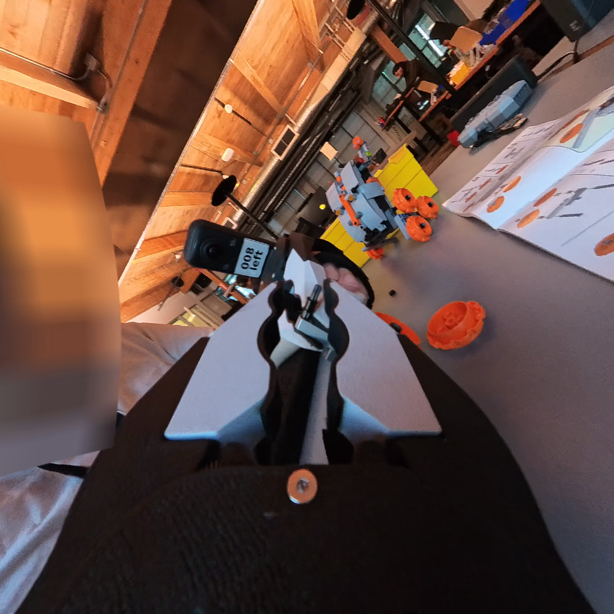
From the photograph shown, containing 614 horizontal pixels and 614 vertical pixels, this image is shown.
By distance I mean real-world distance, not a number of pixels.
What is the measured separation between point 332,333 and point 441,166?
26.00 inches

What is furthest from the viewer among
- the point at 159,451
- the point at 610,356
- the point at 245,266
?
the point at 245,266

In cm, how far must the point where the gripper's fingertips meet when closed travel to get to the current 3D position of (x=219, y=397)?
9.3

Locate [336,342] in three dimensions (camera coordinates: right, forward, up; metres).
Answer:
(0.013, 0.109, -0.015)

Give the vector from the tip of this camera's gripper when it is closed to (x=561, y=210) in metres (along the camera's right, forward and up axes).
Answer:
(0.172, 0.019, 0.052)

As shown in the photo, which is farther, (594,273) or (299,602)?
(594,273)

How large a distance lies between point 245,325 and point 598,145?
28.7 cm

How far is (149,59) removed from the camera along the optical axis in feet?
7.727

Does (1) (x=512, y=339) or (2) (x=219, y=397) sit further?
(1) (x=512, y=339)

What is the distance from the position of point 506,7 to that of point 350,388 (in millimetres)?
3172

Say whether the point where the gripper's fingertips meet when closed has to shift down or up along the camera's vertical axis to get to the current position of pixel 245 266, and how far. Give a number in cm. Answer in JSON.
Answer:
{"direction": "up", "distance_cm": 2.9}

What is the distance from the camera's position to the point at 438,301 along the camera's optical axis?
22.8 cm

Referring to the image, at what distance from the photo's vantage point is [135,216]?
119.42 inches

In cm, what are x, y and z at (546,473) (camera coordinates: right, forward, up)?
(8.8, 9.5, -6.1)

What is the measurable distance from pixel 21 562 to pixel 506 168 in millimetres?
591

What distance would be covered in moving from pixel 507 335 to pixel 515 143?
32.0cm

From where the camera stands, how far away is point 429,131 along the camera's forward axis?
474.8cm

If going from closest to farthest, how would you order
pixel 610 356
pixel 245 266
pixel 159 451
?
pixel 159 451
pixel 610 356
pixel 245 266

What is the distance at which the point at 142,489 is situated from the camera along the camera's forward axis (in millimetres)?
53

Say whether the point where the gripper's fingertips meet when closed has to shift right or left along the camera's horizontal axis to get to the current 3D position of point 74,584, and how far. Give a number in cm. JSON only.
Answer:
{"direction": "left", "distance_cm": 3.4}

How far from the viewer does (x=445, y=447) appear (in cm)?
6.0

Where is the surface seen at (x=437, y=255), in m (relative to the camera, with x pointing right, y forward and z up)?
(0.149, 0.293, 0.059)

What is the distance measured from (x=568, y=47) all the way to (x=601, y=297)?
0.606 m

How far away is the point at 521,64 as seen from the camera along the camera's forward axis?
0.413 metres

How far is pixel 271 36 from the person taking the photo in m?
4.254

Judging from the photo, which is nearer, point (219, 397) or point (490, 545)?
point (490, 545)

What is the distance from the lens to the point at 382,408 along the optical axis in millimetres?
69
